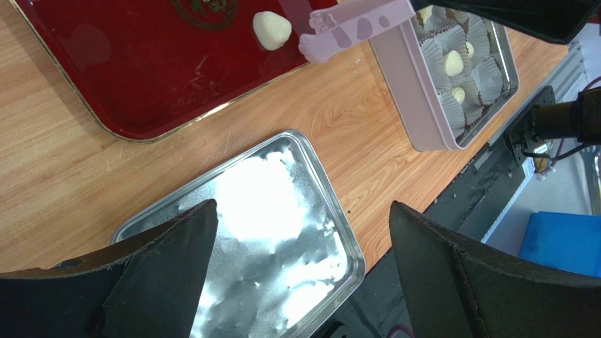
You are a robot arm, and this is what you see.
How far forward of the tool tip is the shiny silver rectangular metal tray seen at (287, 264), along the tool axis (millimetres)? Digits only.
38
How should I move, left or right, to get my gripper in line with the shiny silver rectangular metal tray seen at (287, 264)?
left
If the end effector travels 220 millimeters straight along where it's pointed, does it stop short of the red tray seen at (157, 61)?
No.
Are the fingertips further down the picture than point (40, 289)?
No.
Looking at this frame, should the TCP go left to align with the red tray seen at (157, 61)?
Yes.
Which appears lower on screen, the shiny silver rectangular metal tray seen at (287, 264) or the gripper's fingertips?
The shiny silver rectangular metal tray seen at (287, 264).
